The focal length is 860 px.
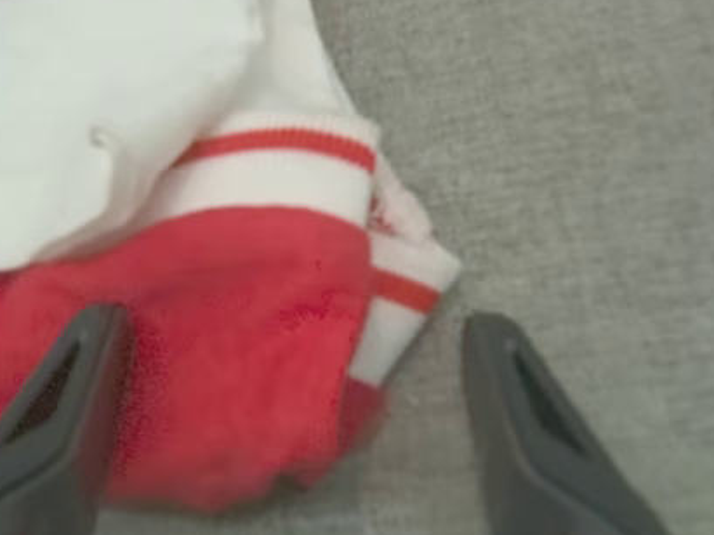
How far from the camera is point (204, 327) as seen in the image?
104 mm

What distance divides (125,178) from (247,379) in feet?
0.096

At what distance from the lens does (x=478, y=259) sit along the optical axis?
0.115 m

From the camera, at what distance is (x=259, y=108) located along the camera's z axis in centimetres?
11.2

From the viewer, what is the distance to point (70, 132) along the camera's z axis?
115 millimetres

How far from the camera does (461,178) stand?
12.2 cm

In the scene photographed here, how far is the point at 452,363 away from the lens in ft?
0.354

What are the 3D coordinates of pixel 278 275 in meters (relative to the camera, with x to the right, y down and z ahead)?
(-0.010, 0.001, 0.102)

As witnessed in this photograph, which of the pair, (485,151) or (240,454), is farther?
(485,151)

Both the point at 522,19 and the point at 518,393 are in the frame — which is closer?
the point at 518,393

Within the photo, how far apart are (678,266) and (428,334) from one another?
0.033 meters

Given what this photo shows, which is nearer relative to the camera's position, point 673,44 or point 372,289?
point 372,289

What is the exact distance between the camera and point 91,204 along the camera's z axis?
10.3cm

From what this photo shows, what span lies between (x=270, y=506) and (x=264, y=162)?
0.043 m

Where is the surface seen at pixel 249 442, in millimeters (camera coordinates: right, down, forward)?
(-13, 20, 98)

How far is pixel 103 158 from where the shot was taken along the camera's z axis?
0.104 meters

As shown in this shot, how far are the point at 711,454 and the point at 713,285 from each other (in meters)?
0.022

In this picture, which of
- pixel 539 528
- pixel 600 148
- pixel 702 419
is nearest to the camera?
pixel 539 528

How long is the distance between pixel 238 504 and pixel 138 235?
0.119 feet

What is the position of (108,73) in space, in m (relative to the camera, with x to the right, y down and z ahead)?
(-0.035, -0.028, 0.118)

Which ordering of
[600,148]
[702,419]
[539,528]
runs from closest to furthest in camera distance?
[539,528] < [702,419] < [600,148]

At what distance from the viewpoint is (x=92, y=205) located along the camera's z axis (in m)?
0.103

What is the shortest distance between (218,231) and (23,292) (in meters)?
0.028
